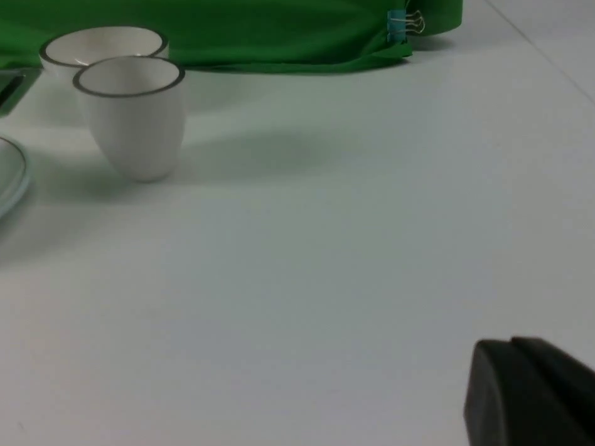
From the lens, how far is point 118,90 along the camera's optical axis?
1.404 feet

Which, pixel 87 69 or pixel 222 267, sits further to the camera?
pixel 87 69

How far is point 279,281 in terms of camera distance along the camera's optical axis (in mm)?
351

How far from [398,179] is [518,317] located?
158 millimetres

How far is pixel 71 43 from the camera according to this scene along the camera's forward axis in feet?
1.802

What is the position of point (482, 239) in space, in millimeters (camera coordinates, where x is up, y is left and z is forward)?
(-12, -125, 385)

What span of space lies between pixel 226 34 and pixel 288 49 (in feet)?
0.223

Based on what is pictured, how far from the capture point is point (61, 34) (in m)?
0.612

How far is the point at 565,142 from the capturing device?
493mm

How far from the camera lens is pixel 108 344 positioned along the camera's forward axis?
1.017 ft

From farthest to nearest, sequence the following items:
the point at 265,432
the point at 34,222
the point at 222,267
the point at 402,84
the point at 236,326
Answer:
1. the point at 402,84
2. the point at 34,222
3. the point at 222,267
4. the point at 236,326
5. the point at 265,432

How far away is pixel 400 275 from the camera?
0.356m

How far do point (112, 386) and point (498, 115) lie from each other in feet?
1.379

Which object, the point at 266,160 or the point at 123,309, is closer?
the point at 123,309

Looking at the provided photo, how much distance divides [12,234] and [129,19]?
31.1cm

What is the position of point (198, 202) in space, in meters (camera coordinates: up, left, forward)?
(0.015, 0.073, 0.421)

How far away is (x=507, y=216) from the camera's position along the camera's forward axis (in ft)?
1.331

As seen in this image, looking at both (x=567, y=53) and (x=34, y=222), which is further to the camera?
(x=567, y=53)

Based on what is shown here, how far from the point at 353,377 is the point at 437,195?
0.187 meters

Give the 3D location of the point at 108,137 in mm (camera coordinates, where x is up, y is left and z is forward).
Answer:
(60, 132, 404)

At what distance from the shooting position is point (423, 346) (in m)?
0.309

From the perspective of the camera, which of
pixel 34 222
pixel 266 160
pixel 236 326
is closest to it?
pixel 236 326

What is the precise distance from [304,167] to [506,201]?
0.158m
